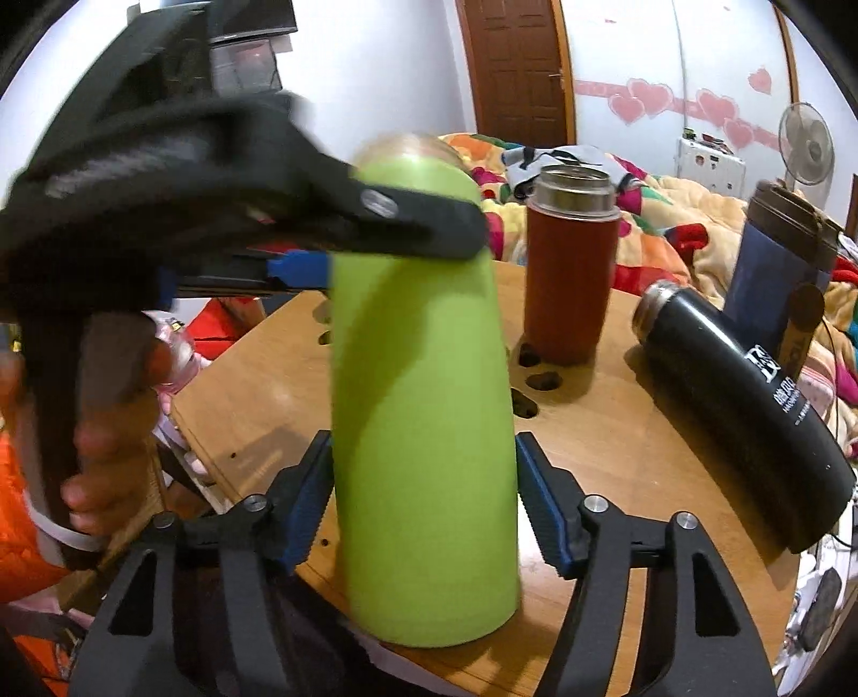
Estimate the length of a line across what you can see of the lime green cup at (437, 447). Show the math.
Actual span: about 5.5 cm
Edges: (333, 453), (513, 443)
Span in the image = sqrt((513 - 333)^2 + (453 - 443)^2) = 180 px
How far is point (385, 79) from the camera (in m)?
1.476
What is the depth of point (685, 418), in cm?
16.5
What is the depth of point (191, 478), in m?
0.426
